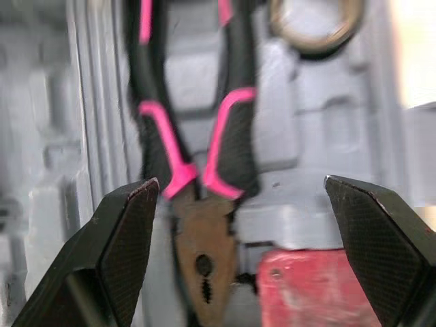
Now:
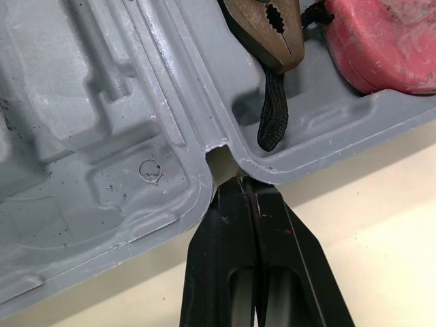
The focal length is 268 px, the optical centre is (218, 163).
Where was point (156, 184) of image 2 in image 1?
out of view
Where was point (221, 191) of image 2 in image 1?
out of view
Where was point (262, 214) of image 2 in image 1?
on the gripper
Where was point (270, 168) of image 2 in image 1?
out of view
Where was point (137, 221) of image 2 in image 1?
out of view
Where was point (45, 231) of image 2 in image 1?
out of view
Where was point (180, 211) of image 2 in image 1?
out of view
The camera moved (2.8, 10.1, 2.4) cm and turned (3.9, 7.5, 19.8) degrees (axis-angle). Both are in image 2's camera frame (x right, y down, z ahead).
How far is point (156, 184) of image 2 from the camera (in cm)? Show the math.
In image 1: out of view, so can't triangulate
Depth by eye ≈ 10.4 cm
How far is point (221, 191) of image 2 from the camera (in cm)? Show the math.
In image 1: out of view, so can't triangulate
Depth by eye ≈ 7.8 cm
